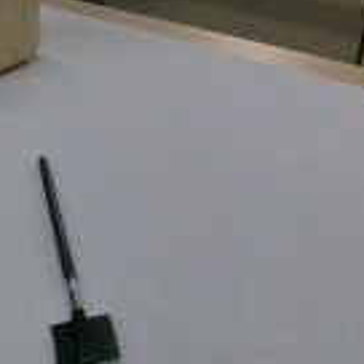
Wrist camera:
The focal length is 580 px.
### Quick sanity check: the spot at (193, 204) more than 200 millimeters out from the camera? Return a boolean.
true

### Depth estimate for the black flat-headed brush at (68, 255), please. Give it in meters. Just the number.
0.266

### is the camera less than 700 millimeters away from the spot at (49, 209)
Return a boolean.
true

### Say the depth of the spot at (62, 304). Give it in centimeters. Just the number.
24.7

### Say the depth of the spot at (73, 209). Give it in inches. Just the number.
12.1

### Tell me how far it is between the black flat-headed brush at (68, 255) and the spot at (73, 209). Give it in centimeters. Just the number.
4.6

